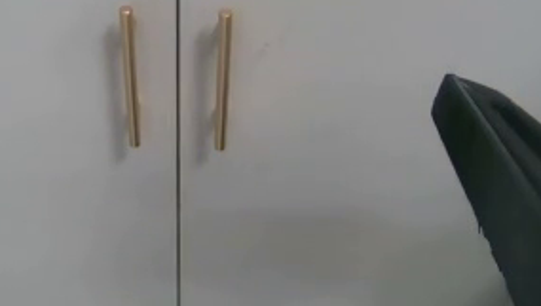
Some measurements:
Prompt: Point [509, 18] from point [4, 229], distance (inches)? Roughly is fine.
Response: 23

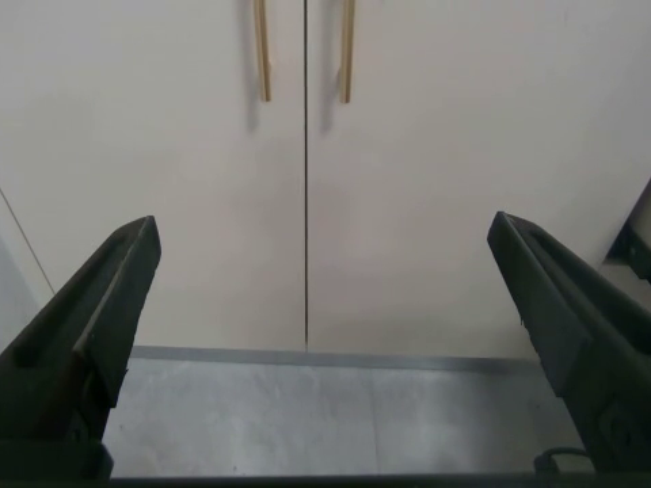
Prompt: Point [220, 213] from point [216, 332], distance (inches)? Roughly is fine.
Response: 10

